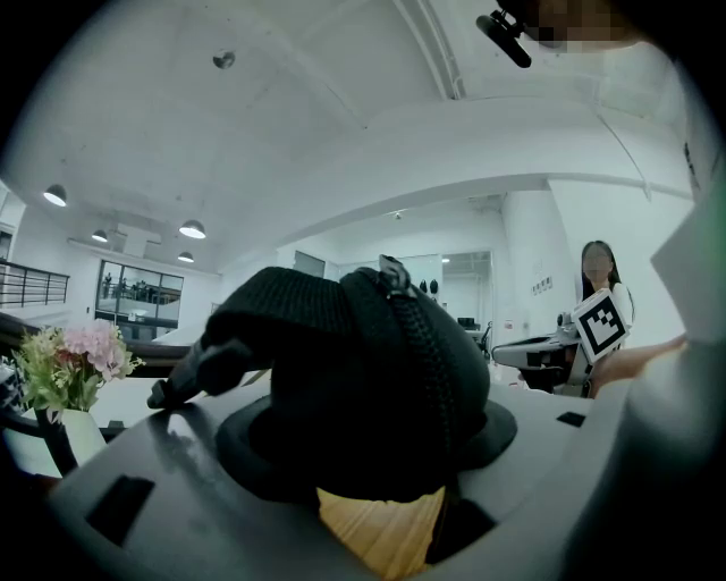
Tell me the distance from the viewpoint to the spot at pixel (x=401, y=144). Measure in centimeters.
Close to 143cm.
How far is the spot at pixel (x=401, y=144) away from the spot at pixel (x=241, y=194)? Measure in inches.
Roughly 135in.
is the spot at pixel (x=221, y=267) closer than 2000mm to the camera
no
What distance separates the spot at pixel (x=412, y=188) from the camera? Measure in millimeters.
Estimated at 1293mm.
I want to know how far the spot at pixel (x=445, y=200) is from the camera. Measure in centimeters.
It's 131cm away.
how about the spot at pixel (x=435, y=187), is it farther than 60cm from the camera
yes
